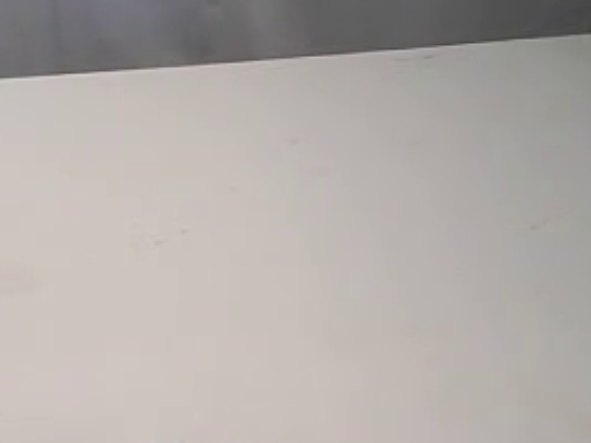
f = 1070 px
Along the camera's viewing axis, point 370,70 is 67 centimetres out.
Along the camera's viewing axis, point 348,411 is 40 centimetres out.
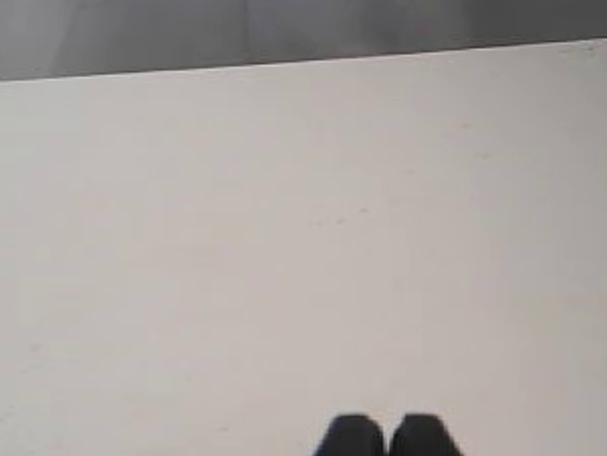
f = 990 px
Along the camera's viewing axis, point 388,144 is 58 centimetres out.
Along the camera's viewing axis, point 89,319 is 46 centimetres out.
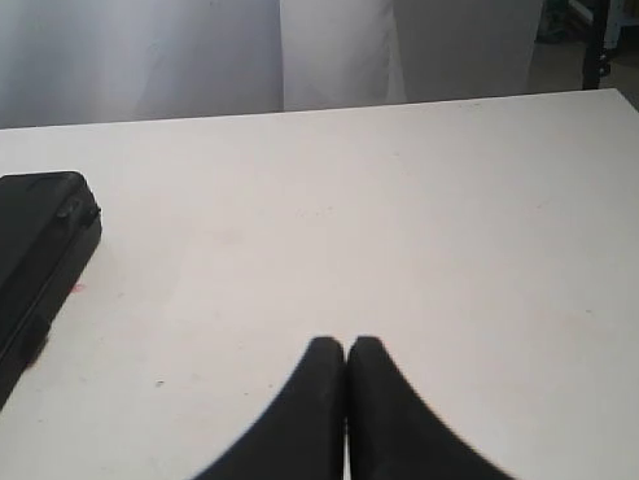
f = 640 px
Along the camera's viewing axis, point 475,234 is 47 centimetres out.
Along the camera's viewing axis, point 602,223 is 47 centimetres out.
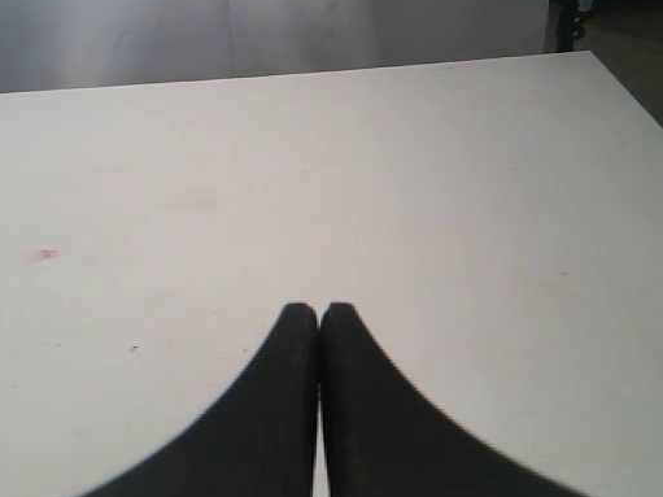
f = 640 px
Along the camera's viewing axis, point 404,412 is 8 centimetres out.
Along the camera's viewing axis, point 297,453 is 7 centimetres out.
